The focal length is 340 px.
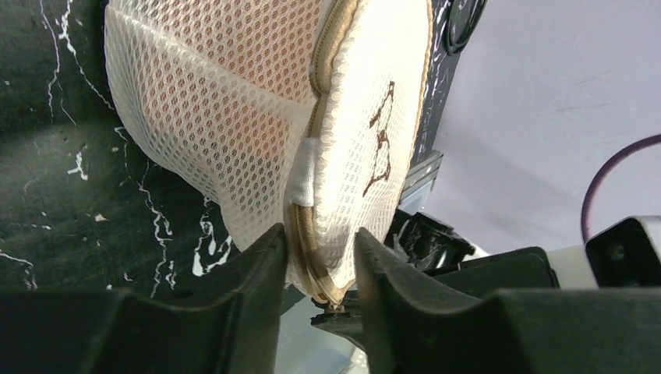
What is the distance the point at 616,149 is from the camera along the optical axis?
53.6 cm

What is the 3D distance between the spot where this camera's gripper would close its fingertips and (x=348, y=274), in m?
0.029

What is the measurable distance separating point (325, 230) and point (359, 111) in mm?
47

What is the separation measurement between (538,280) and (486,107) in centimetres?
53.5

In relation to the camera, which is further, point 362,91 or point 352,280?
point 352,280

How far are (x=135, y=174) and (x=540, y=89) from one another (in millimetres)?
631

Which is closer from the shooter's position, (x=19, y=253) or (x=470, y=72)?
(x=19, y=253)

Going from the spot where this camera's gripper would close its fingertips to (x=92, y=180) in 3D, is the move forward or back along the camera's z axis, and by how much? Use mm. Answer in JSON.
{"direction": "forward", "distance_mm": 37}

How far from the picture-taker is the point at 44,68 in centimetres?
15.1

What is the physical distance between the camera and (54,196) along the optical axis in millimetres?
174

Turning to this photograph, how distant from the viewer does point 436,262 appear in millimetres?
453

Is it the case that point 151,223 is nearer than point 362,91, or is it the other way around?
point 362,91

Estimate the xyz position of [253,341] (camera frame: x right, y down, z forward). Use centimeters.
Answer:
(-1.7, 3.7, 8.3)

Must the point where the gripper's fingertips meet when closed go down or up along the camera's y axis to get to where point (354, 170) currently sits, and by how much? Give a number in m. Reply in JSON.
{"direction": "up", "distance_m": 0.026}

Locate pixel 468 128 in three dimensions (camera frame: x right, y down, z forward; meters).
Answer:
(0.285, -0.121, 0.663)

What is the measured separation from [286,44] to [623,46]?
0.601m

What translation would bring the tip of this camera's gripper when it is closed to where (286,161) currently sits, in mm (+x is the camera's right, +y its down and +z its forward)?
(-15, -31, 5)

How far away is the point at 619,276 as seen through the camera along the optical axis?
0.164 metres

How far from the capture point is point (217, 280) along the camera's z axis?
85 millimetres

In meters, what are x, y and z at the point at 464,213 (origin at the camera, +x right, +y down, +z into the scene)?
(0.304, 0.051, 0.732)

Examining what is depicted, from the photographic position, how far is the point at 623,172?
0.539 m

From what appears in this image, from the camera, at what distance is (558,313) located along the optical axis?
0.105 feet

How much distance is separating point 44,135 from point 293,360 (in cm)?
48.6

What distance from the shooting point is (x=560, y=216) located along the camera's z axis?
617 millimetres

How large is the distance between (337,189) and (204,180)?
78mm

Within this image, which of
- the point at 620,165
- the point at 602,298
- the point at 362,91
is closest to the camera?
the point at 602,298

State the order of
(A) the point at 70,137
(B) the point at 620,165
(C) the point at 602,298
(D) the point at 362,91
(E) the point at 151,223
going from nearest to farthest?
1. (C) the point at 602,298
2. (D) the point at 362,91
3. (A) the point at 70,137
4. (E) the point at 151,223
5. (B) the point at 620,165
